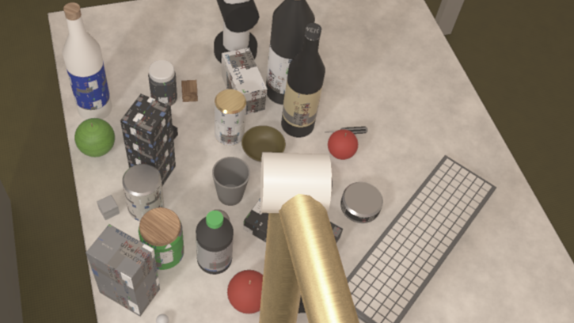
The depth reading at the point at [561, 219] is 2.5 m.
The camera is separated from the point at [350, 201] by 1.4 m.
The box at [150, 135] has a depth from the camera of 1.3 m.
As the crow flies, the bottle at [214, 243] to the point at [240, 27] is 0.5 m.
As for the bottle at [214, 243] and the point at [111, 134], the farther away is the point at [111, 134].
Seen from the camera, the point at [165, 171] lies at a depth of 1.4 m.
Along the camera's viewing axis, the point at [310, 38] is 1.3 m out.
